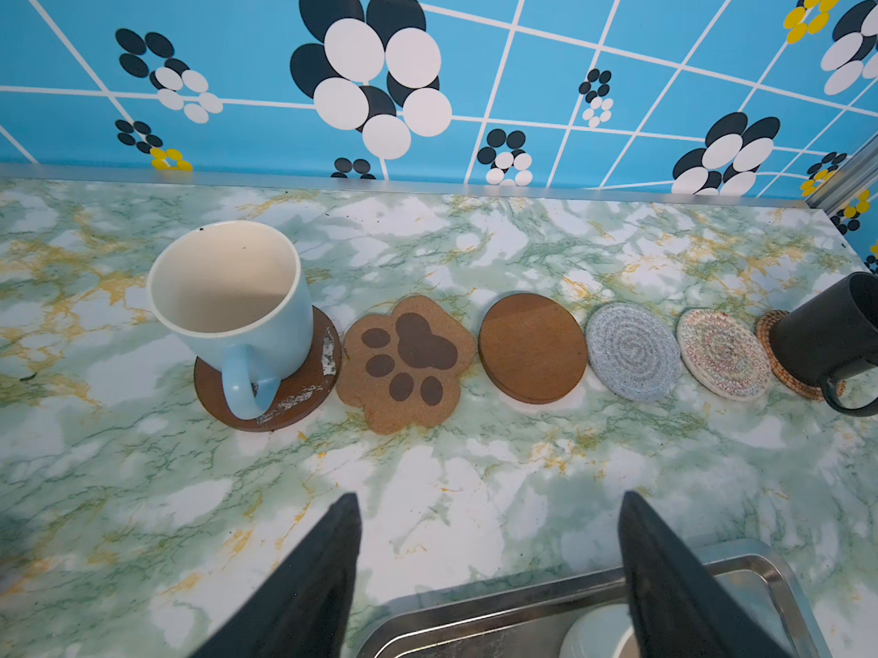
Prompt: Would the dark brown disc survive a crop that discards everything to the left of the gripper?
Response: no

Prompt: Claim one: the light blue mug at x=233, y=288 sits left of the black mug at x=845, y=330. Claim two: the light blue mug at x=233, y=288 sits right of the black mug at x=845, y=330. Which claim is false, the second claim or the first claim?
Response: the second claim

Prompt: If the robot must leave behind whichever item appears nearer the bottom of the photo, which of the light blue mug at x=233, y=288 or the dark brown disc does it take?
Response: the light blue mug

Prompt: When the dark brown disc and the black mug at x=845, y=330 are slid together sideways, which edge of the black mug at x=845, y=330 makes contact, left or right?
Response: left

